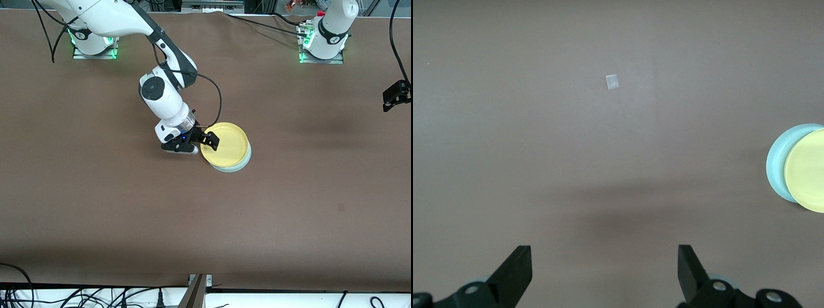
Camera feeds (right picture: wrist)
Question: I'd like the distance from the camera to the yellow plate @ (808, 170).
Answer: 522 millimetres

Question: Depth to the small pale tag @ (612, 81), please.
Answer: 548 millimetres

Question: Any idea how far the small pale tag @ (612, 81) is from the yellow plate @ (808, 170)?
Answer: 458 millimetres

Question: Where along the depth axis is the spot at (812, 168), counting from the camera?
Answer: 522 millimetres

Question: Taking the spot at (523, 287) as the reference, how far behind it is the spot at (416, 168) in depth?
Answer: 452 millimetres

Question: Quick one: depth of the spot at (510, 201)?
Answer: 593 millimetres

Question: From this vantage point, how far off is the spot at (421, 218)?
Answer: 607 millimetres

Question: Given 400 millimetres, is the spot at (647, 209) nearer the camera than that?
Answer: No

